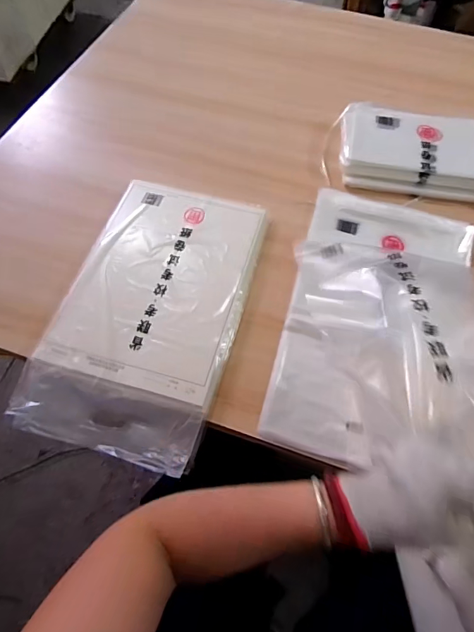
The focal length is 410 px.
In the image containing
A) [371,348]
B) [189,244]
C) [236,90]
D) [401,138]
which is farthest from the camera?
[236,90]

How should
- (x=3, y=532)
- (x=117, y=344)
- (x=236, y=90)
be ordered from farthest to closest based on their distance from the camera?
(x=3, y=532)
(x=236, y=90)
(x=117, y=344)

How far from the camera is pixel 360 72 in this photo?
1051mm

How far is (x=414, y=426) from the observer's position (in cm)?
44.3

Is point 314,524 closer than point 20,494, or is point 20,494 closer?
point 314,524

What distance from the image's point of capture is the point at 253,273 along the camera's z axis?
2.343ft

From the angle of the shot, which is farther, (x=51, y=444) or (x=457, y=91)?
(x=51, y=444)

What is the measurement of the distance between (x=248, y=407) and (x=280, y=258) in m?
0.28

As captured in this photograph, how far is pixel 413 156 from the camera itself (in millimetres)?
790

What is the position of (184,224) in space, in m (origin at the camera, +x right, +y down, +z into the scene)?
(-0.095, -0.168, 0.737)

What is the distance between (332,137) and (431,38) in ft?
1.85

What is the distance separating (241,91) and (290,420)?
817mm

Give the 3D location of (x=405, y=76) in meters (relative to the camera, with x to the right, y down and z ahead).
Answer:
(0.449, -0.641, 1.046)

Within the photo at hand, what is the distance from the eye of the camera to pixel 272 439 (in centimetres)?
58.8

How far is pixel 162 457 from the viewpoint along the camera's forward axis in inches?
22.27

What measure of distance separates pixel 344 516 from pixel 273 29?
3.652 ft

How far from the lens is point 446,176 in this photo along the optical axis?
77.8cm

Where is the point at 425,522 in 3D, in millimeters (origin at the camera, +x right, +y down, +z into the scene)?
(155, 169, 349)

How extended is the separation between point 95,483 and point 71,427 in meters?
0.83

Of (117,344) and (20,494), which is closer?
(117,344)

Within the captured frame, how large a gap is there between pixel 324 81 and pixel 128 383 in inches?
36.24

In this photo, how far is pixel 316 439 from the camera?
58.1 cm

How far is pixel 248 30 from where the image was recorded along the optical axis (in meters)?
0.98
